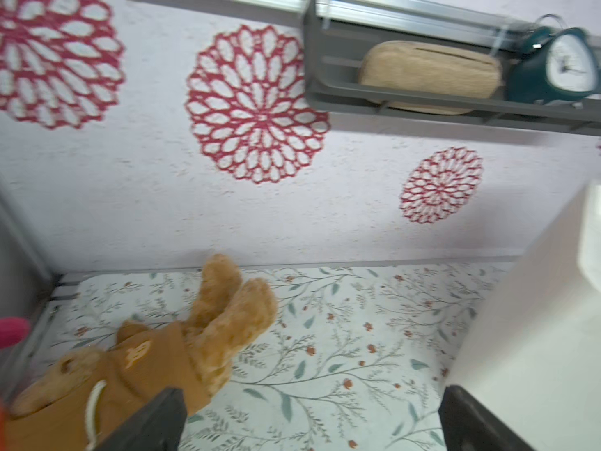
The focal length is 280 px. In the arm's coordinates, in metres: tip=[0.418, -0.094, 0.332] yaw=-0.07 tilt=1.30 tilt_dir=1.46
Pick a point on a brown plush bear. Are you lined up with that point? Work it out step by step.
Brown plush bear: pixel (149, 363)
Where the gripper would land if it went straight down: below the picture
Gap right in the picture ≈ -0.167 m
Gap up in the picture ≈ 0.111 m
Picture right, in the arm's axes = (cos(yaw), sin(yaw)) = (cos(-0.07), sin(-0.07)) = (0.998, -0.070)
Picture up, in the arm's axes = (-sin(yaw), cos(yaw)) = (0.070, 0.998)
Move = gap right * picture right + gap up * picture up = -0.167 * (0.998, -0.070) + 0.111 * (0.070, 0.998) = (-0.159, 0.122) m
Goal = tip + move = (0.418, -0.094) + (-0.159, 0.122) = (0.259, 0.028) m
Distance to move = sqrt((-0.159)^2 + 0.122^2) = 0.200 m
Lined up (within 0.02 m)? 0.200 >= 0.02, so no
